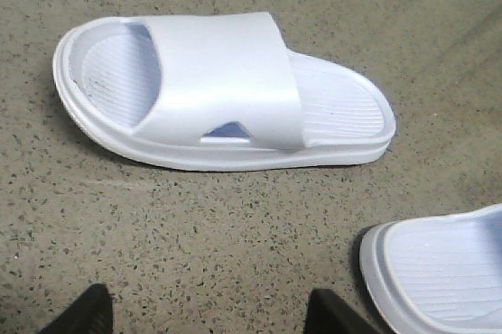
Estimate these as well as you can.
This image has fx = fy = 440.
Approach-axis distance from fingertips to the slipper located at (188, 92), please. 129 mm.
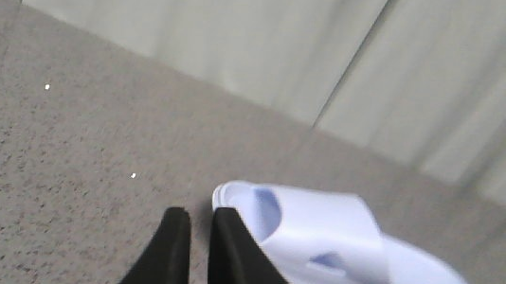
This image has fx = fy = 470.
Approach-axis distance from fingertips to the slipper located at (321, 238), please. 182 mm.
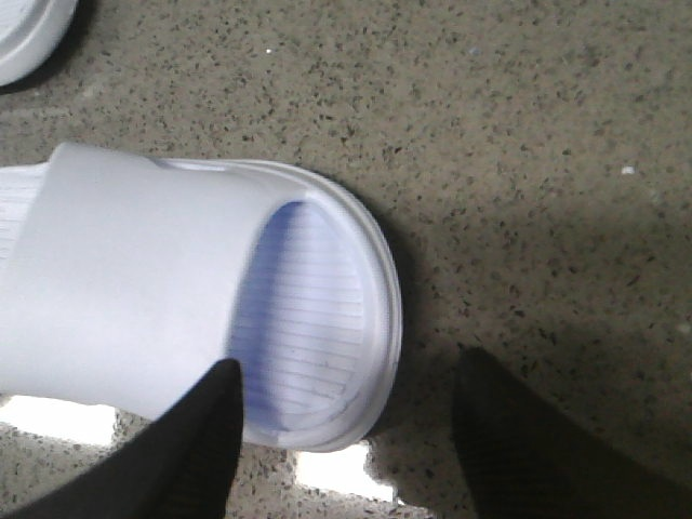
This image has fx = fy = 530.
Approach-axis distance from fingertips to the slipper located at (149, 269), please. 55 mm.
